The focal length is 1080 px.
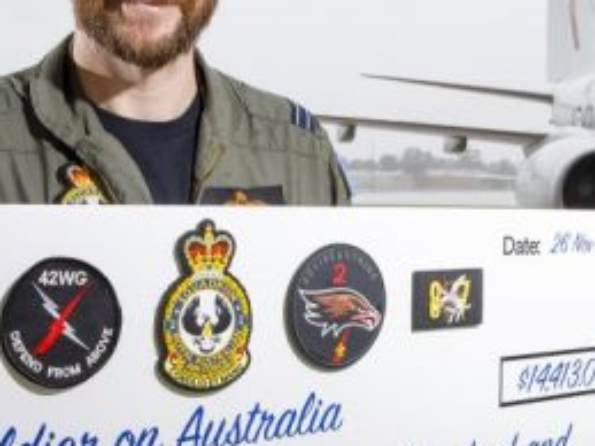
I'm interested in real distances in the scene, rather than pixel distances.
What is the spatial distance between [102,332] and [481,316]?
669 mm

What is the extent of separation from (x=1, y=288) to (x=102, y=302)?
0.14m

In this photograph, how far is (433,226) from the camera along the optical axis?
180 cm

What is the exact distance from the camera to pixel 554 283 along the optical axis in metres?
1.94

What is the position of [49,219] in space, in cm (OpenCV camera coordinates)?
(-32, 0, 147)

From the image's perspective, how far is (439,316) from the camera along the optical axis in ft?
5.95

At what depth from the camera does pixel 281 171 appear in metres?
2.11

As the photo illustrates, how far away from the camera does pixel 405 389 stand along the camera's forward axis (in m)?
1.78

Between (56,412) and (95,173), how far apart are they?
0.52m

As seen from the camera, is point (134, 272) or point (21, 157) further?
point (21, 157)

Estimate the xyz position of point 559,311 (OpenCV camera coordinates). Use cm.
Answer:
(48, 16, 194)

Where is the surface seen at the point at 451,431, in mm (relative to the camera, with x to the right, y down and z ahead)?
(266, 359, 1820)

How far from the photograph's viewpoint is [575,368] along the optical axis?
6.44 feet

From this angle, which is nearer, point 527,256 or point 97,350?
point 97,350

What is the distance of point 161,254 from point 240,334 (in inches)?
7.2

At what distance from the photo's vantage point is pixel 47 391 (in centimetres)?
149

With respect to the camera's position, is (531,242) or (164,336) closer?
(164,336)

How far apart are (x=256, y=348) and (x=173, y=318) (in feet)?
0.47

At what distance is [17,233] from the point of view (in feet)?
4.80

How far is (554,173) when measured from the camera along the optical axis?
1326 centimetres

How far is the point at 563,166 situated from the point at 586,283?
1162 cm
